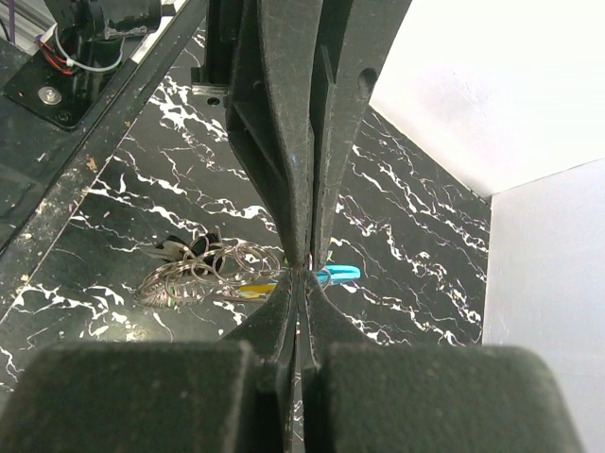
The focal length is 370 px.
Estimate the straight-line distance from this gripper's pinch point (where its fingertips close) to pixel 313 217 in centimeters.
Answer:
2.6

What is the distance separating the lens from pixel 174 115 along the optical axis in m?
0.464

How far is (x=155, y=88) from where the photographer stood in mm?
458

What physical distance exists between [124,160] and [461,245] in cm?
62.9

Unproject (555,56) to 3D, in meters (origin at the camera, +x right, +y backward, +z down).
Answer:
(0.390, -0.566, -0.269)

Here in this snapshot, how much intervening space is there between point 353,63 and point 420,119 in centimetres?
67.5

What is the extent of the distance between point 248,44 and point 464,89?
0.636 m

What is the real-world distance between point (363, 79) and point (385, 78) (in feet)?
2.000

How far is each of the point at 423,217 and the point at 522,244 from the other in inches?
9.17

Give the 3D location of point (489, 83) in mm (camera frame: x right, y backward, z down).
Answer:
(323, -636, -255)

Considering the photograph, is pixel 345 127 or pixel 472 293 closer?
pixel 345 127

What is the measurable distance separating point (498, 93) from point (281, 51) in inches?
25.95

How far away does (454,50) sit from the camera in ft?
1.979

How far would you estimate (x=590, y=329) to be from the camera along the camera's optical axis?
1.920ft

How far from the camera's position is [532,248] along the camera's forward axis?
728mm

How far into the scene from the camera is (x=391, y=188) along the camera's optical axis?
66.7 cm

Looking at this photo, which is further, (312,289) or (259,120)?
(259,120)

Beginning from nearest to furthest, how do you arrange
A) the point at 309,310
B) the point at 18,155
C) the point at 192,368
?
the point at 192,368, the point at 309,310, the point at 18,155

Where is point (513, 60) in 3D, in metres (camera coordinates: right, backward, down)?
(0.340, -0.591, -0.274)

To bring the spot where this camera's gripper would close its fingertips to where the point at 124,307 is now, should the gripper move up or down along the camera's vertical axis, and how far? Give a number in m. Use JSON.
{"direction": "down", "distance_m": 0.060}

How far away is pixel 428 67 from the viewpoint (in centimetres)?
64.2

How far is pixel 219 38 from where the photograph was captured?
0.492 ft

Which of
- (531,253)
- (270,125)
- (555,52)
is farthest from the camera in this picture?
(531,253)

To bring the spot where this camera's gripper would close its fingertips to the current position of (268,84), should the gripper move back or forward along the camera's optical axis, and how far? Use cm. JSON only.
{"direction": "back", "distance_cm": 2.4}

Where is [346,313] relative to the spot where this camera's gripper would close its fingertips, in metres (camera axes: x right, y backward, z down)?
(0.065, -0.393, 0.102)

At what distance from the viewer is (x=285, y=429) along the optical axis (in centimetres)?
6.3

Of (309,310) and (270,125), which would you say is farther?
(270,125)
